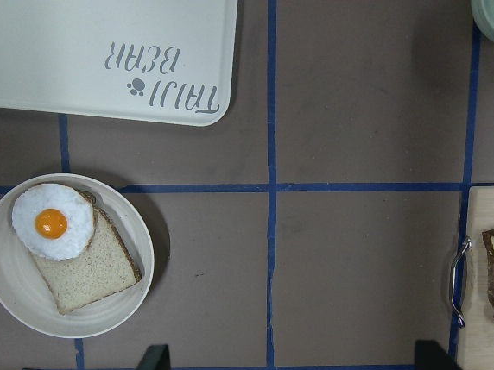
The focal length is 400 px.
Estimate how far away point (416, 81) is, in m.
0.468
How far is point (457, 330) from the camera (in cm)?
51.8
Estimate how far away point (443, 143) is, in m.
0.481
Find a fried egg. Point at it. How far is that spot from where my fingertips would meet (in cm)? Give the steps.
Where the fingertips would meet: at (289, 351), depth ≈ 16.0 cm
Fried egg: at (53, 220), depth ≈ 45.3 cm
Ahead = object depth − fingertip depth = 45.3 − 16.0 = 29.3 cm
Right of the fingertips ≈ -24.4 cm
Down from the fingertips ≈ -4.3 cm
Straight-line distance = √(ahead² + right² + down²) = √(29.3² + (-24.4)² + (-4.3)²) = 38.4 cm
